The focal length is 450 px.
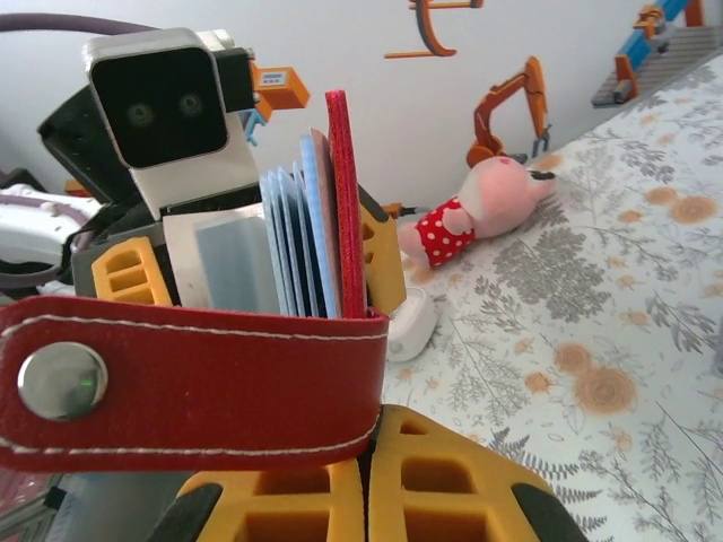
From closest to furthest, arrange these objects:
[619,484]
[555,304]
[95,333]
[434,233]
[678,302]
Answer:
1. [95,333]
2. [619,484]
3. [678,302]
4. [555,304]
5. [434,233]

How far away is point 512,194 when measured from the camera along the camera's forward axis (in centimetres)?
52.0

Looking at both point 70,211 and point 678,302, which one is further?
point 678,302

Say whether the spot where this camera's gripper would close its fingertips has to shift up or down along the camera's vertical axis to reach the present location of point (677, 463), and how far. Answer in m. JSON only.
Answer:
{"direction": "down", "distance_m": 0.102}

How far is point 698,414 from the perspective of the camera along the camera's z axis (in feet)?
1.060

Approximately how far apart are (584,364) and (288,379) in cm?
40.0

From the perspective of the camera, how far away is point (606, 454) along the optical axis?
0.338 meters

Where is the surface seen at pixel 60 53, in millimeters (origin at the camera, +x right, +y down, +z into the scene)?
(-400, -287, 583)

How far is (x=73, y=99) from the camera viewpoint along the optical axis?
214 millimetres

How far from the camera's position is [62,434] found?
0.181 feet

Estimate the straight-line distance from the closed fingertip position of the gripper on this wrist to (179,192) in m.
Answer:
0.140

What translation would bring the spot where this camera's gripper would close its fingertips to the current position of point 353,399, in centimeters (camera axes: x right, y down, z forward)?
(-0.2, -1.4, -2.4)

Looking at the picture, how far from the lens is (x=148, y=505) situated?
0.588 m

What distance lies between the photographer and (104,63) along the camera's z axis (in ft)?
0.486

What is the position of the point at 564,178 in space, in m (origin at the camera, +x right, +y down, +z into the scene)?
(0.269, -0.121, 0.591)

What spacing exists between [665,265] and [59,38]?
76.1 centimetres

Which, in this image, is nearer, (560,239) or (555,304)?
(555,304)

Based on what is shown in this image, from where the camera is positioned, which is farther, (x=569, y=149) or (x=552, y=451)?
(x=569, y=149)

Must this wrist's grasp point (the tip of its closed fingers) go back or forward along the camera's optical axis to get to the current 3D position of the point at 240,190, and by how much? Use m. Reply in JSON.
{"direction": "forward", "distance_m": 0.101}

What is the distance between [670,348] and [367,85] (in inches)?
19.56

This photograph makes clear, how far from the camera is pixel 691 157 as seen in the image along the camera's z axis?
0.495m

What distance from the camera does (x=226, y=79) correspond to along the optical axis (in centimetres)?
16.9

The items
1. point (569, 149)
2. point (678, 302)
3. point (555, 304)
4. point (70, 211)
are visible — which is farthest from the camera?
point (569, 149)

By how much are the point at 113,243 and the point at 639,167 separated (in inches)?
22.41

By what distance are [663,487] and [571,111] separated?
58.0 centimetres

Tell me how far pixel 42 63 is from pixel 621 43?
2.680ft

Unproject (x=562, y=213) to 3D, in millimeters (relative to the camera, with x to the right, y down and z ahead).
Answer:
(245, -69, 546)
